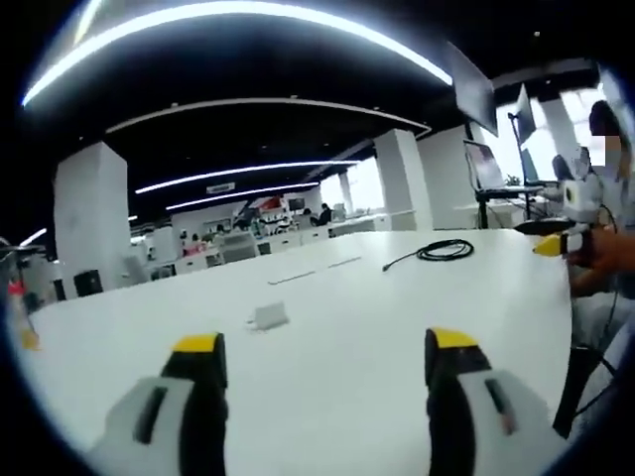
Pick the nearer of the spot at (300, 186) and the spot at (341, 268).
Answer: the spot at (341, 268)
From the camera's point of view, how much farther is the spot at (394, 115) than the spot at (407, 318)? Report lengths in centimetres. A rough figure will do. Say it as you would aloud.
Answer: three hundred thirty-five centimetres
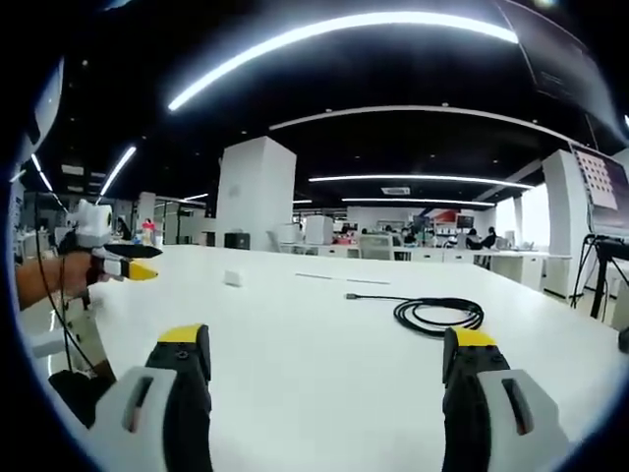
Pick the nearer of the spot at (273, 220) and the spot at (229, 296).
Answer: the spot at (229, 296)
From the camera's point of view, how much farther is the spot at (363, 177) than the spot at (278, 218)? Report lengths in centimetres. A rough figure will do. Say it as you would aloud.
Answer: one hundred thirty-nine centimetres
